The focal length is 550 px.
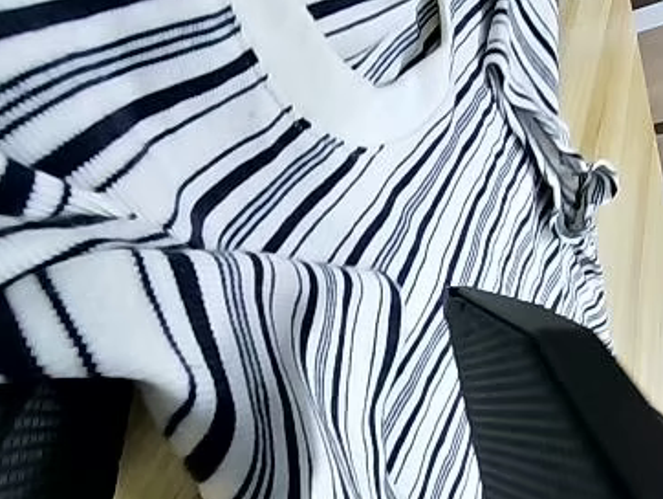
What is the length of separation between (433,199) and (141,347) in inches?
5.08

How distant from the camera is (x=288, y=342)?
0.11m

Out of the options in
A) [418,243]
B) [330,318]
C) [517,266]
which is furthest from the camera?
[517,266]

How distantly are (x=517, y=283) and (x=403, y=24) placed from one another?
0.381 feet

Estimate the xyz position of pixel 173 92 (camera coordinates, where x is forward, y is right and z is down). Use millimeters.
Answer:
(98, -28, -28)

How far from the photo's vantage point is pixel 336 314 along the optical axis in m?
0.13

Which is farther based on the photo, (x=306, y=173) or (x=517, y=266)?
(x=517, y=266)

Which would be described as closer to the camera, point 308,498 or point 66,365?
point 66,365

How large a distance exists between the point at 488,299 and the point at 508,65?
0.555ft

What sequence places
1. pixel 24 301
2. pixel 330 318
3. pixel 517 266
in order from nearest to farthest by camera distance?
pixel 24 301, pixel 330 318, pixel 517 266

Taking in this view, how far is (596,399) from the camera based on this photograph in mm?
62

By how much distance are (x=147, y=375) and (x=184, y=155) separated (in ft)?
0.15

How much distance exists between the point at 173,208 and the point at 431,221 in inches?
4.04

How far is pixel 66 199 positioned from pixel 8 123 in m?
0.01

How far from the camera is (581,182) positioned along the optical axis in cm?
28.5

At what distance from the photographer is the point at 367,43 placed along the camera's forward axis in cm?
15.7

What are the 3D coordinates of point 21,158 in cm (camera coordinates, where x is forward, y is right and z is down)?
(7.3, -4.2, -1.2)

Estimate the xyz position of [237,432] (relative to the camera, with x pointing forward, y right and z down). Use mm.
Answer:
(88, -15, 29)

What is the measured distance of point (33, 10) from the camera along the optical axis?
0.255 ft

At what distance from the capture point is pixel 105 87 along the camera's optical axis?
87mm

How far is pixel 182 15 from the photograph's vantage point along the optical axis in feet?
0.33

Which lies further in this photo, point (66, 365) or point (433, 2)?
point (433, 2)

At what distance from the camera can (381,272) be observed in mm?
151
